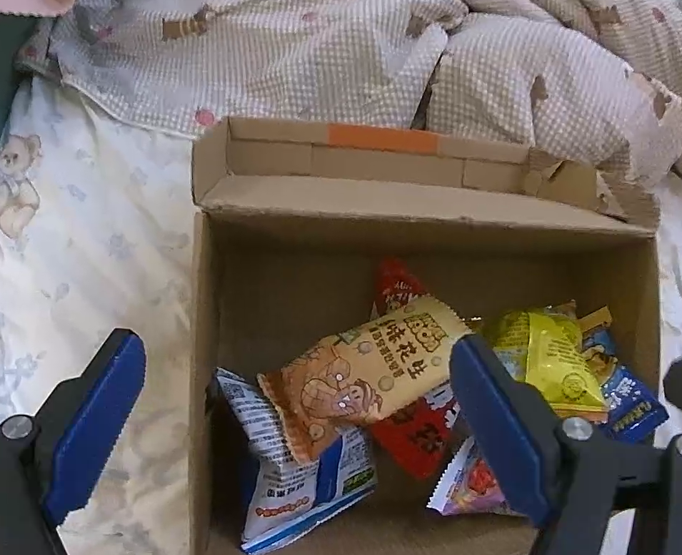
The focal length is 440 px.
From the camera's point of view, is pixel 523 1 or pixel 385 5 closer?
pixel 385 5

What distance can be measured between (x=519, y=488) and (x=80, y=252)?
0.369m

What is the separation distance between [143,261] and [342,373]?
213mm

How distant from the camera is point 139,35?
0.455 metres

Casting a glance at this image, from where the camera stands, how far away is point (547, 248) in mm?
273

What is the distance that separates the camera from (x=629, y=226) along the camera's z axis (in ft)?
0.770

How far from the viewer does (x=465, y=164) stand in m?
0.384

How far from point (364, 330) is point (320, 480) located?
0.287 ft

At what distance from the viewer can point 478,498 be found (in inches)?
8.39

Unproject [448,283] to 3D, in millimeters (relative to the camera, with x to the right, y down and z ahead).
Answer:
(77, 5, 310)

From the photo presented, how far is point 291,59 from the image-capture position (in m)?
0.436

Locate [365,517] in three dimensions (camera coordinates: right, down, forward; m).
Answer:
(0.020, 0.157, 0.256)

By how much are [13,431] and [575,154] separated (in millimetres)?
477

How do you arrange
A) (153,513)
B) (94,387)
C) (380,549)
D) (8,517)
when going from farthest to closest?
(153,513) → (380,549) → (94,387) → (8,517)

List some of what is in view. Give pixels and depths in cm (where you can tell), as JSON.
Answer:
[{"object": "rumpled checked quilt", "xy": [365, 4], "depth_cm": 43.1}, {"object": "orange peanut bag", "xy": [350, 383], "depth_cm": 21.9}, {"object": "open cardboard box", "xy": [215, 319]}]

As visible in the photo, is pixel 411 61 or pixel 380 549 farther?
pixel 411 61

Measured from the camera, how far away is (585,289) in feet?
1.017

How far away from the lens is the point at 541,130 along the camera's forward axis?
401 millimetres
